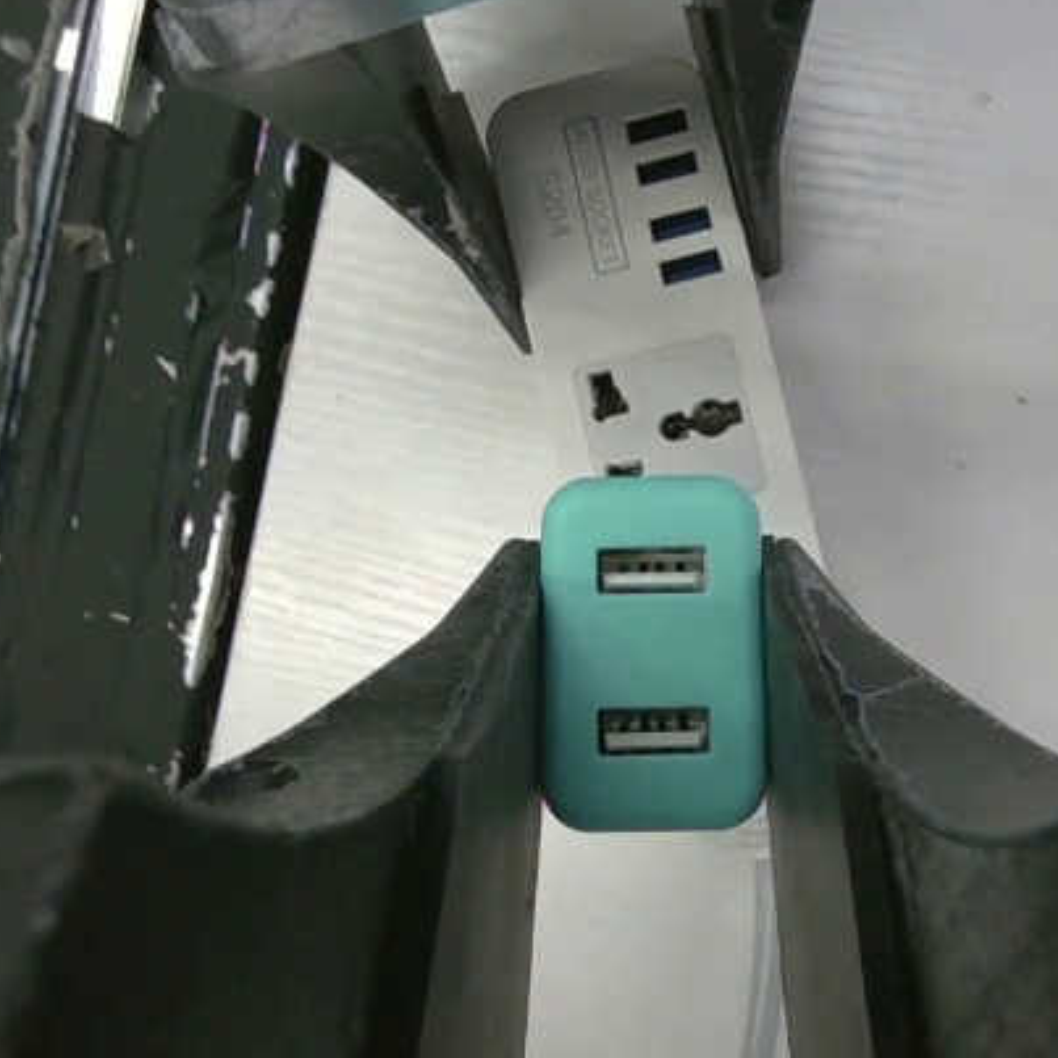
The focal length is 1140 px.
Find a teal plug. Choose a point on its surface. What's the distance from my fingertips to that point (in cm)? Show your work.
Where the fingertips would meet: at (654, 560), depth: about 15.0 cm
Teal plug: at (652, 539), depth: about 12.8 cm
Forward = object depth - fingertip depth = 12.8 - 15.0 = -2.2 cm
Right of the fingertips: about 0.0 cm
Down from the fingertips: about -0.5 cm
Total distance = sqrt(forward^2 + right^2 + down^2) = sqrt((-2.2)^2 + 0.0^2 + (-0.5)^2) = 2.3 cm
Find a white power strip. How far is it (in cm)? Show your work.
Location: (652, 350)
Edge pixels: (536, 356), (758, 301)
Span in pixels = sqrt((758 - 536)^2 + (356 - 301)^2) = 229 px
Physical span: about 4.8 cm
Depth = focal length * physical span / span in pixels = 1140 * 4.8 / 229 = 23.9 cm
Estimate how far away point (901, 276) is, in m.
0.262
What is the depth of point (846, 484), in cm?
26.1
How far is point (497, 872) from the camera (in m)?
0.091
